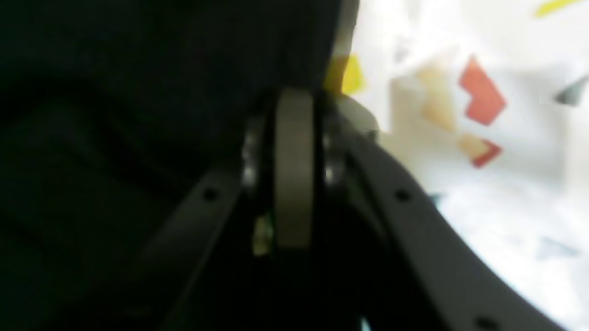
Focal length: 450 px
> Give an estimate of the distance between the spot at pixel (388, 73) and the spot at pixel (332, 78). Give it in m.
0.014 m
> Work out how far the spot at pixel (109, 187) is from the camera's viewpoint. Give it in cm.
12.9 cm
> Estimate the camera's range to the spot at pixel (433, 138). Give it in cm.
11.0 cm
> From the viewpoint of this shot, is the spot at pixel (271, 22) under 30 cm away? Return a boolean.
true
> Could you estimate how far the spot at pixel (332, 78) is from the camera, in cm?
10.8 cm
